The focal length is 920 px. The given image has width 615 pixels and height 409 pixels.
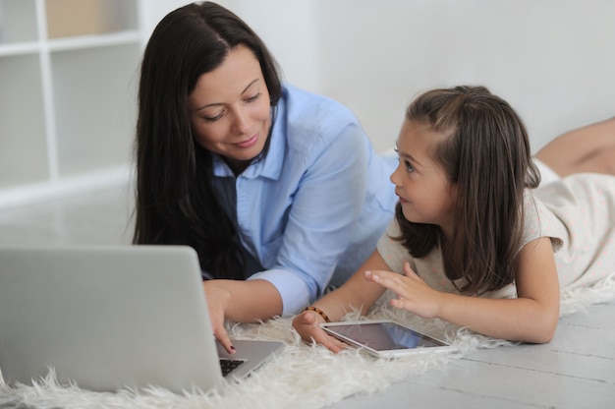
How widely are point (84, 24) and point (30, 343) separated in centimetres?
243

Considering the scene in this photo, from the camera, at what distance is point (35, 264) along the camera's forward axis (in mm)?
1226

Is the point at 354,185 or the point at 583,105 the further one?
the point at 583,105

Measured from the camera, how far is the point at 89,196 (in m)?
3.38

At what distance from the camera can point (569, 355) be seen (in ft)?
4.77

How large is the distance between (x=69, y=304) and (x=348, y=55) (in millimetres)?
2492

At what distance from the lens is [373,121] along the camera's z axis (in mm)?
3457

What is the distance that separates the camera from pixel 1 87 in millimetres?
3412

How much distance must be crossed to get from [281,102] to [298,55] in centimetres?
195

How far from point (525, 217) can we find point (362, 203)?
1.31 feet

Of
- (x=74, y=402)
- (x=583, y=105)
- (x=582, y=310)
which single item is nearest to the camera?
(x=74, y=402)

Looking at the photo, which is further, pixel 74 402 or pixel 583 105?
pixel 583 105

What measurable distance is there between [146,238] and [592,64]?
63.9 inches

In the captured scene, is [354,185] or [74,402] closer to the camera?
[74,402]

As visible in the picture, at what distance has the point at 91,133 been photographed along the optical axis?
3.73 metres

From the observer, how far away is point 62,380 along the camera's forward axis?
1322 millimetres

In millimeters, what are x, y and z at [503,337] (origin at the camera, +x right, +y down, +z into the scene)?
(316, 214, 1480)

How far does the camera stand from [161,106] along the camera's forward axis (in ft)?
5.40

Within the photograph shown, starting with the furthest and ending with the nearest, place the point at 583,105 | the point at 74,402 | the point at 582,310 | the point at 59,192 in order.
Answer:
the point at 59,192 → the point at 583,105 → the point at 582,310 → the point at 74,402

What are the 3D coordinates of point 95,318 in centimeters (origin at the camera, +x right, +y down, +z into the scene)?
(-28, 15, 123)

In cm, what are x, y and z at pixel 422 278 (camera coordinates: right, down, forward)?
(21, 14, 169)

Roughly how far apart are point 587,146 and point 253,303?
1.06 m

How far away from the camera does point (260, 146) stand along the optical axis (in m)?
1.75
